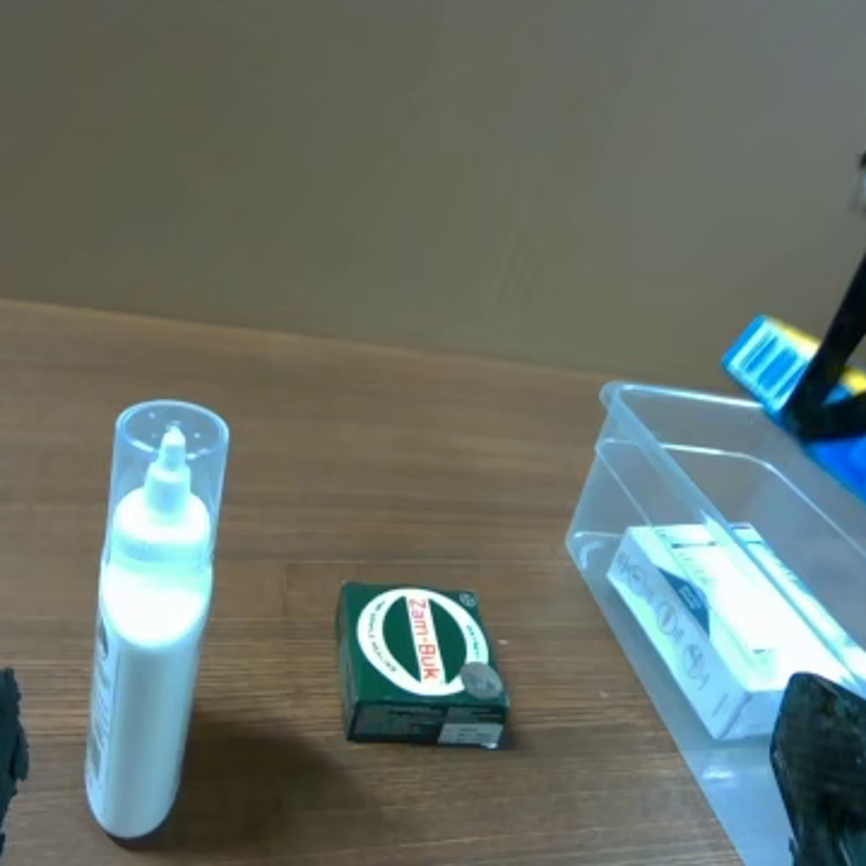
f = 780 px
Q: What does the green box at pixel (426, 696) measure across? Use cm. Number only.
A: 6
Q: Which is farther away in this picture, the white bottle at pixel (157, 549) or the green box at pixel (426, 696)?
A: green box
